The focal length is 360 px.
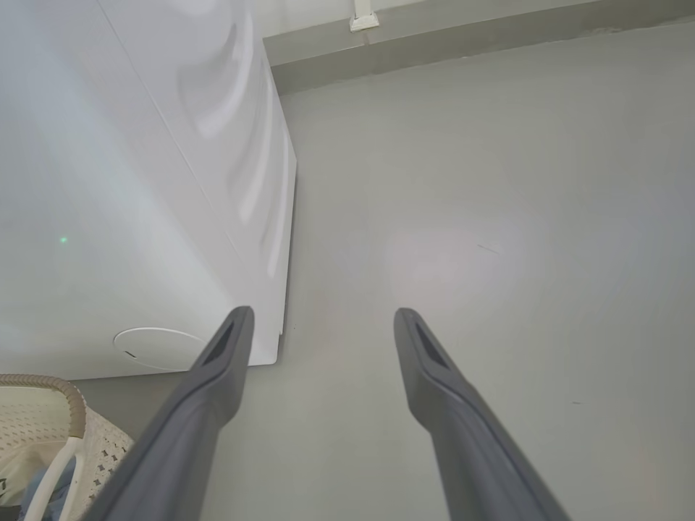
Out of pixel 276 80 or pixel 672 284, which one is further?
pixel 276 80

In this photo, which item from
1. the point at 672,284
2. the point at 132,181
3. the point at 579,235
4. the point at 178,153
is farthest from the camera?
the point at 579,235

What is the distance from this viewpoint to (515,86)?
31.29 inches

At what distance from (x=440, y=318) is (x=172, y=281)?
316 millimetres

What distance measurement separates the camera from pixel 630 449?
33.6 centimetres

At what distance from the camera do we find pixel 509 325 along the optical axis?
437 millimetres

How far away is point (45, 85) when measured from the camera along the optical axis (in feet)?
0.534

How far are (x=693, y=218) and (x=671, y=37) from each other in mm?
597

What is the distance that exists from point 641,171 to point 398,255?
1.282ft

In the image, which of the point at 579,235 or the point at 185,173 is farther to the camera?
the point at 579,235

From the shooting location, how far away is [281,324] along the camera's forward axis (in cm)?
46.2

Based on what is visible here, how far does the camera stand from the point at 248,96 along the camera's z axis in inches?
17.29

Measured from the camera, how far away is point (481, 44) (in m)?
0.896

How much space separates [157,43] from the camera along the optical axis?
0.234 metres

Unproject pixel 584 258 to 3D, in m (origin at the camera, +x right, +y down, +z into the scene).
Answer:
(0.303, -0.002, 0.486)

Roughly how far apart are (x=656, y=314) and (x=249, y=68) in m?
0.562

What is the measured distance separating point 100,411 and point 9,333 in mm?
147

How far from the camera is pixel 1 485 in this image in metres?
0.304

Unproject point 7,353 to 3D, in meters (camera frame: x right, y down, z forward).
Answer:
(-0.394, 0.106, 0.363)

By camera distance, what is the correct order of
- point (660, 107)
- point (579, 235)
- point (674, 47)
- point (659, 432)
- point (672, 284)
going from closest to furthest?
point (659, 432)
point (672, 284)
point (579, 235)
point (660, 107)
point (674, 47)

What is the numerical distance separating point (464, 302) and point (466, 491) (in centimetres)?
42.2

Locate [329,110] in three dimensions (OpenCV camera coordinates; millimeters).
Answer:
(-47, -352, 866)

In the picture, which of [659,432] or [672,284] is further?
[672,284]
